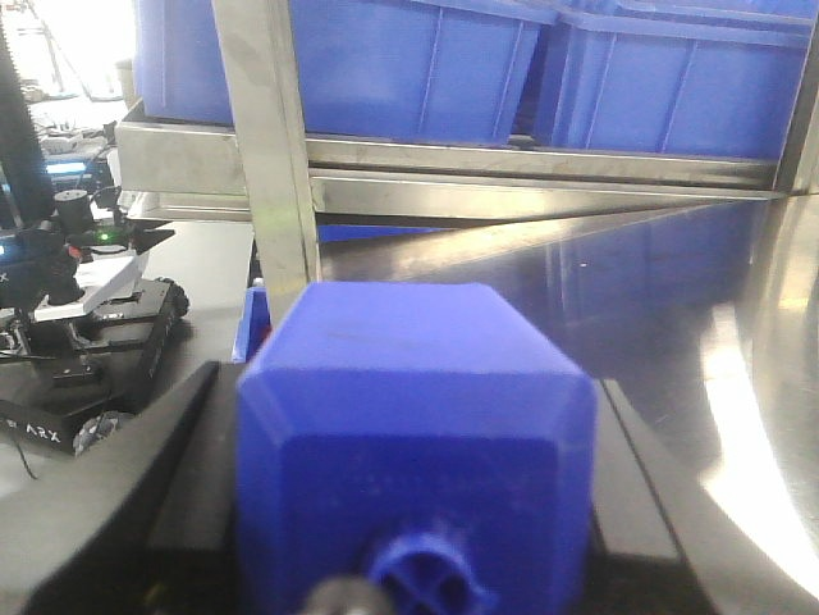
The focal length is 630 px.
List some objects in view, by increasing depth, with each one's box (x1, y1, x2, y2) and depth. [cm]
- metal shelf rack: [118, 0, 819, 322], 61.4 cm
- blue plastic bin: [138, 0, 557, 145], 71.5 cm

